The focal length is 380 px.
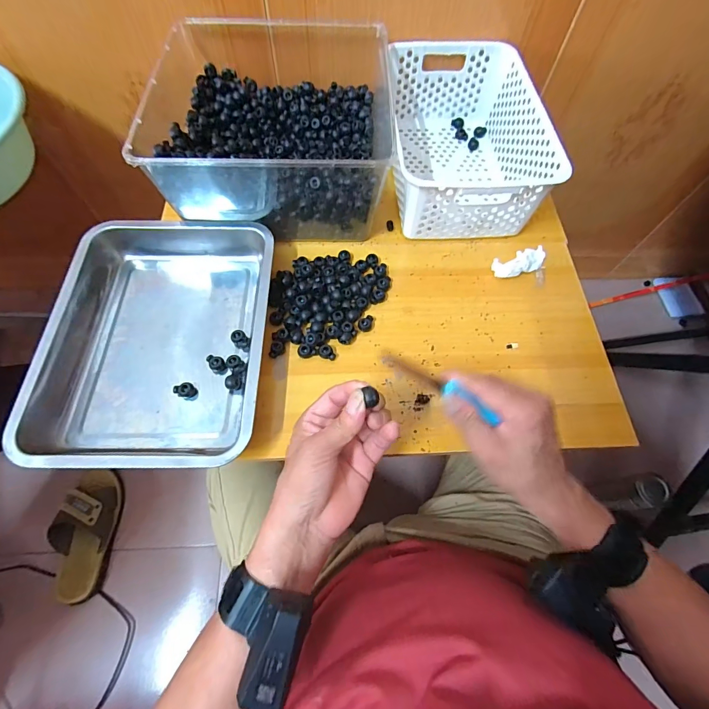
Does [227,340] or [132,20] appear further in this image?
[132,20]

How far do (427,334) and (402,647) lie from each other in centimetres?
32.1

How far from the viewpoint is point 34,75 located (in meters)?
0.61

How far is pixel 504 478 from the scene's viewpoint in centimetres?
31.0

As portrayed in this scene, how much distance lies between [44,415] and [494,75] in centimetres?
77.0

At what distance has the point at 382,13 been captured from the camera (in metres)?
0.54

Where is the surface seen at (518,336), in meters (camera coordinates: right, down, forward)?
(0.209, -0.023, 0.480)

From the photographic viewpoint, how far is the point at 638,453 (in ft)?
3.03

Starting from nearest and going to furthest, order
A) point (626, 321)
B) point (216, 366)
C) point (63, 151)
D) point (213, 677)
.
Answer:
point (213, 677), point (216, 366), point (63, 151), point (626, 321)

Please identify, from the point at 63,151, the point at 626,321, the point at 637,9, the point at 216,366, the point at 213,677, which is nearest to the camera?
the point at 213,677

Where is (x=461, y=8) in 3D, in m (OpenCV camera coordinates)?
(0.152, -0.494, 0.537)

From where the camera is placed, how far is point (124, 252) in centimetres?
51.2

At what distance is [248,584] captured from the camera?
28.5 cm

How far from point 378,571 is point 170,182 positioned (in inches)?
18.88

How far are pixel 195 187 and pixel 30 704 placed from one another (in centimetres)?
96.3

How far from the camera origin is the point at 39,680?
2.300 feet

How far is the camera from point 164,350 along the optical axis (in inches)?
18.25

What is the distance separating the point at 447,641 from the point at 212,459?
249mm

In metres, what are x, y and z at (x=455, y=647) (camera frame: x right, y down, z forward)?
(0.071, 0.204, 0.263)

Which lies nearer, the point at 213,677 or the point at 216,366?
the point at 213,677

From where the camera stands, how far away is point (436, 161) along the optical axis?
2.036ft

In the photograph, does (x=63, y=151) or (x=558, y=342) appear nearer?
(x=558, y=342)

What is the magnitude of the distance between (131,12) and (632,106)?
0.82 meters
